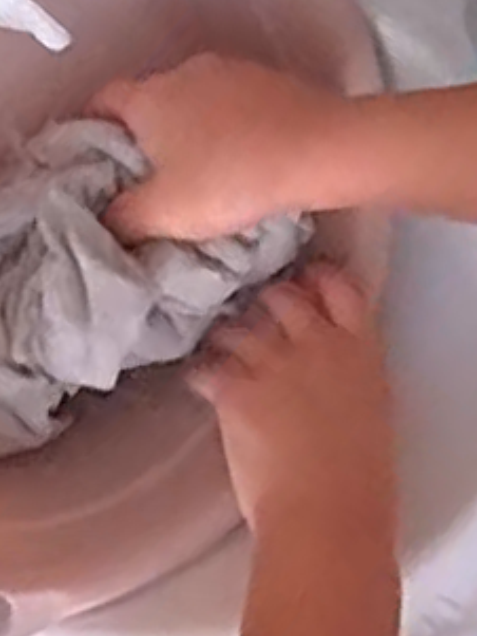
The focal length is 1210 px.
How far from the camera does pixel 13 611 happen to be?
480mm

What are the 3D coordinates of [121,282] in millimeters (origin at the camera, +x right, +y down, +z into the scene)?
(-46, -14, 473)

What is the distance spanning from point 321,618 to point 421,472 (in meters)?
0.105

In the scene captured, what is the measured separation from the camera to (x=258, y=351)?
0.518 meters

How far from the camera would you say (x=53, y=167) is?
0.512 metres

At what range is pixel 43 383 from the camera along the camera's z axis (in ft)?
1.654

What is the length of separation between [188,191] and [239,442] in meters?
0.101

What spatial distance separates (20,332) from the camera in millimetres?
487

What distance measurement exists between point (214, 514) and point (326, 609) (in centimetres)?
10.7

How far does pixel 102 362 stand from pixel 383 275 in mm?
131

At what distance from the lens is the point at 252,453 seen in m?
0.473

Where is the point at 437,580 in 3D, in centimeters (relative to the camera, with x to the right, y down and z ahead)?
(8.0, 10.4, 50.3)

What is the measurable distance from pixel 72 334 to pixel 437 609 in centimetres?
18.3

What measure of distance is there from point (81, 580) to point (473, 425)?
0.565ft

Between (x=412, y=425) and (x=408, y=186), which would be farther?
(x=412, y=425)

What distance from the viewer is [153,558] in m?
0.511

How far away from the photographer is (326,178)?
0.426 meters

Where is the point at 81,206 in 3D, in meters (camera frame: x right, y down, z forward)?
(-0.064, -0.045, 0.487)

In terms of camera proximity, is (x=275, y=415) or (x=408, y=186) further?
(x=275, y=415)

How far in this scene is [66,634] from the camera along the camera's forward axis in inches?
19.22
